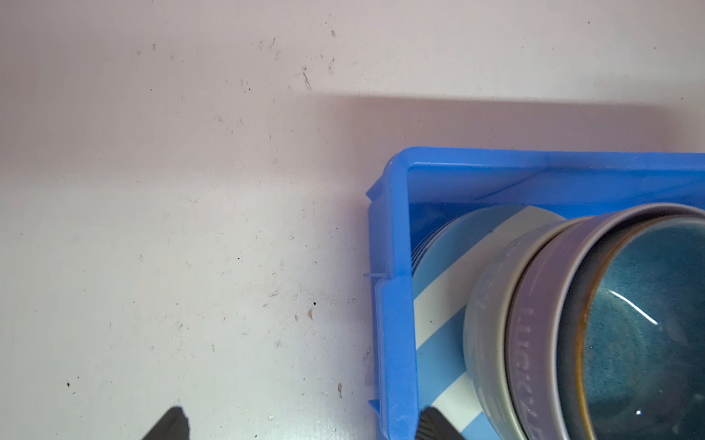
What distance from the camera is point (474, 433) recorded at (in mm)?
259

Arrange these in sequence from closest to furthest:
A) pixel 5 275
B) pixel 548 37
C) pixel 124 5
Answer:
pixel 5 275 < pixel 124 5 < pixel 548 37

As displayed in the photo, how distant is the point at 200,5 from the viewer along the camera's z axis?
307mm

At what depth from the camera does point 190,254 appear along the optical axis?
27.2 cm

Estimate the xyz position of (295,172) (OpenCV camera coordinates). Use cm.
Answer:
(-5.2, -4.0, 30.5)

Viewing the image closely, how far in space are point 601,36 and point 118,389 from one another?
559 millimetres

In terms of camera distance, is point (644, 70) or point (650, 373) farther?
point (644, 70)

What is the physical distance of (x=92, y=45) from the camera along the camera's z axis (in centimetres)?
27.7

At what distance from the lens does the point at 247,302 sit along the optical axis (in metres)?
0.278

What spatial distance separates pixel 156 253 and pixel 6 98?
175 mm

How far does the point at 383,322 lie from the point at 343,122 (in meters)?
0.185

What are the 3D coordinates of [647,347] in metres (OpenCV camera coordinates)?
(0.184, 0.077, 0.246)

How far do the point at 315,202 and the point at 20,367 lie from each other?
0.864 ft

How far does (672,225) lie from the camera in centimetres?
19.2

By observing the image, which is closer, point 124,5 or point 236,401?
point 236,401

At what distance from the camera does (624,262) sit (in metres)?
0.229

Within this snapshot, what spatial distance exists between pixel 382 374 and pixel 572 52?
14.72 inches

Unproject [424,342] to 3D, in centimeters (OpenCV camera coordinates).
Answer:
(5.1, 8.4, 25.9)

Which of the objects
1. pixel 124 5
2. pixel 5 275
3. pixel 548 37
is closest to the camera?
pixel 5 275

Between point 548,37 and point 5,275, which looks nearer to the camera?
point 5,275

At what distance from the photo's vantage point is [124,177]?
268 mm

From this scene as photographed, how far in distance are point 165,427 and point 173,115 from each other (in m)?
0.272

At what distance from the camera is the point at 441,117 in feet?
1.145
